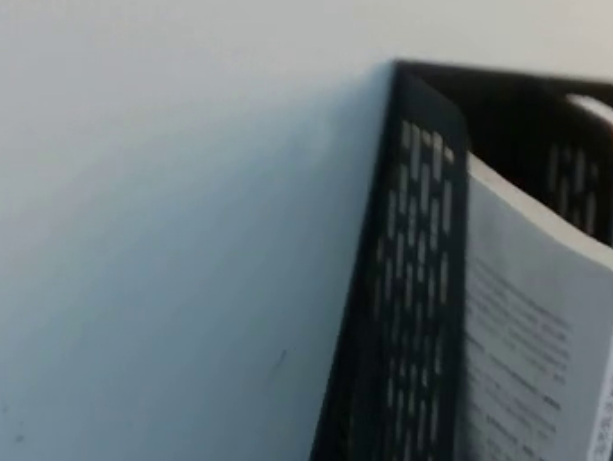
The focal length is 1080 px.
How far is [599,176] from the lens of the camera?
567 mm

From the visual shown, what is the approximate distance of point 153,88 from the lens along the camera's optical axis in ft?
1.770

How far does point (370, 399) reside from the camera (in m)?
0.627

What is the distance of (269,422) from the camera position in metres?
0.661

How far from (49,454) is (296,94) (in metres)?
0.245

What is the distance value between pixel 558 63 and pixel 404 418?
0.728 feet

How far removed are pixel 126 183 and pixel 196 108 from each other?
0.052 m

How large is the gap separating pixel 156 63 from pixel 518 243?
0.637 feet

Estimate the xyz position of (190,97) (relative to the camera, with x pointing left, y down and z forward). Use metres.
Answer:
(0.058, -0.067, 0.550)

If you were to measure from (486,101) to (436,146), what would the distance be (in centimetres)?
7.1

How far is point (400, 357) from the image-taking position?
594mm

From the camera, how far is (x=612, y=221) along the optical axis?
1.840 feet

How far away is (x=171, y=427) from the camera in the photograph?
632 mm

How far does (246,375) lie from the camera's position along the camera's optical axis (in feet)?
2.096

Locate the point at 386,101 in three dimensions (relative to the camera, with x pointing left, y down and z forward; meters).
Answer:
(-0.043, -0.070, 0.603)

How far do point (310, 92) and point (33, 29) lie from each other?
150 mm

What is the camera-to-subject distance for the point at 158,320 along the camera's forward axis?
597mm

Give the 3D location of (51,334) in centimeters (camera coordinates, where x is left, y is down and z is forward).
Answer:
(13.7, 5.6, 57.3)
